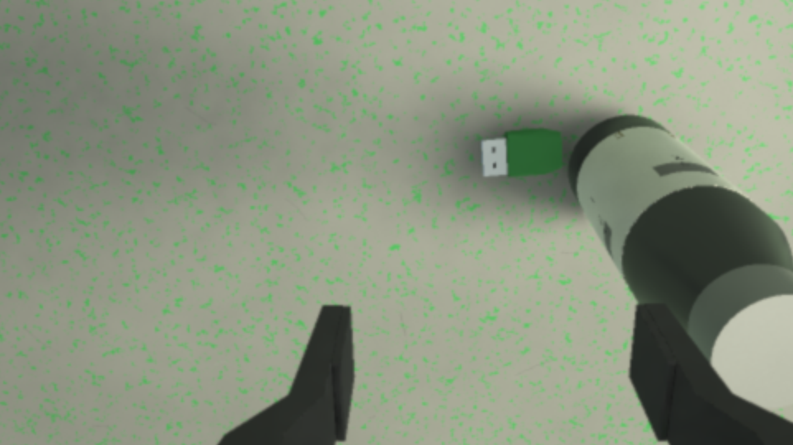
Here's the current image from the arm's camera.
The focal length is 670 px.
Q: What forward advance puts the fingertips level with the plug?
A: 110 mm
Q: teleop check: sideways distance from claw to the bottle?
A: 54 mm right
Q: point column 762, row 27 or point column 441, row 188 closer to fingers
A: point column 441, row 188
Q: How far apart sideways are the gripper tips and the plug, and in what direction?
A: 22 mm right
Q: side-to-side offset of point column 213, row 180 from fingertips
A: 94 mm left
